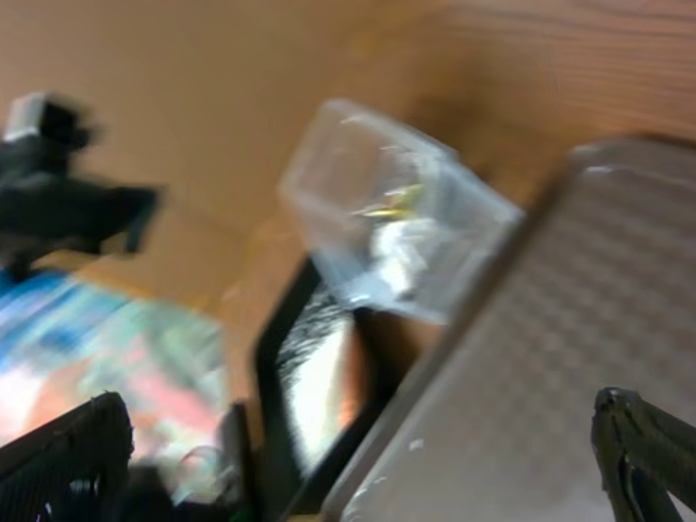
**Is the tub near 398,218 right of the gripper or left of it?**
right

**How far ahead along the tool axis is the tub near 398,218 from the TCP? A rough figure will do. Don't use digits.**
thirty-four centimetres

